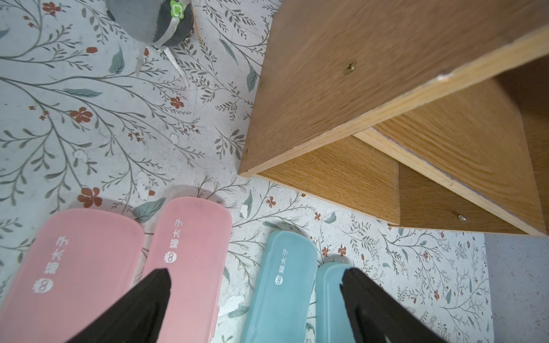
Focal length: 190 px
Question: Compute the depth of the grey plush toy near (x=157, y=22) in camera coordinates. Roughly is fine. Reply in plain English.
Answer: The camera depth at the grey plush toy near (x=157, y=22) is 0.18 metres.

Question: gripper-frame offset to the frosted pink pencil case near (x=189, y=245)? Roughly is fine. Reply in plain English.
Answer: In the end effector's own frame, reaching the frosted pink pencil case near (x=189, y=245) takes a move of 0.07 metres to the left, 0.06 metres down and 0.07 metres forward.

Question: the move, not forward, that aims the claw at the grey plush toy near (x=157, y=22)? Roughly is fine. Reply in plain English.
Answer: The gripper is lined up with the grey plush toy near (x=157, y=22) once it moves 0.10 metres to the left and 0.12 metres up.

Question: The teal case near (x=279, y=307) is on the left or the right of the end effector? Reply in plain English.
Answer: The side of the gripper that the teal case near (x=279, y=307) is on is the right.

